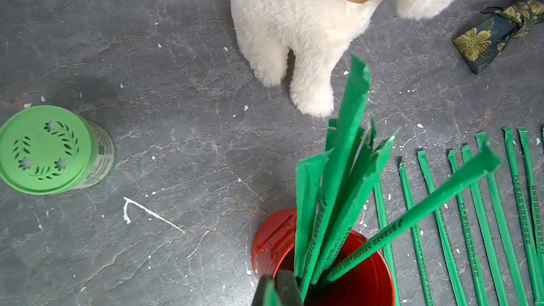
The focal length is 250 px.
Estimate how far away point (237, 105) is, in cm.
28.2
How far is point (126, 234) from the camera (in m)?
0.245
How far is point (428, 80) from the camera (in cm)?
34.0
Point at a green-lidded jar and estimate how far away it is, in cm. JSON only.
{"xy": [48, 150], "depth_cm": 19.7}
